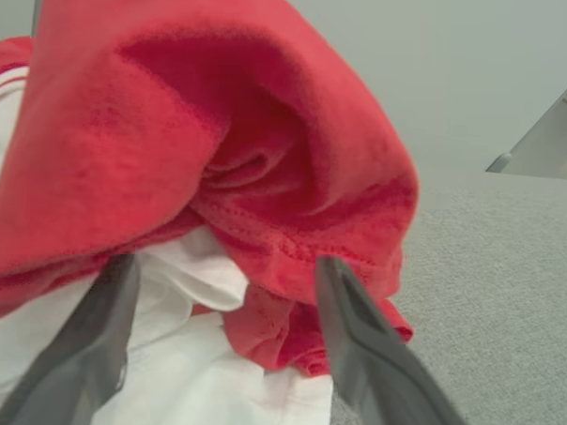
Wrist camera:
Seen from the camera, the spot at (560, 238) lies at a depth of 408 mm.
Between the spot at (88, 362) and the spot at (513, 409), the greater distance from the camera belongs to the spot at (513, 409).
Relative to the camera, the spot at (88, 50) sits at a depth of 80 mm.
The distance between the lens and the spot at (430, 214) is 351 mm.
How much farther the spot at (451, 239) is than the spot at (84, 98) from the camera: 256 mm.
From the spot at (560, 238) to the spot at (84, 98) it is 422 mm.
Going straight from the spot at (88, 362) to the spot at (430, 214) covers 310 mm.
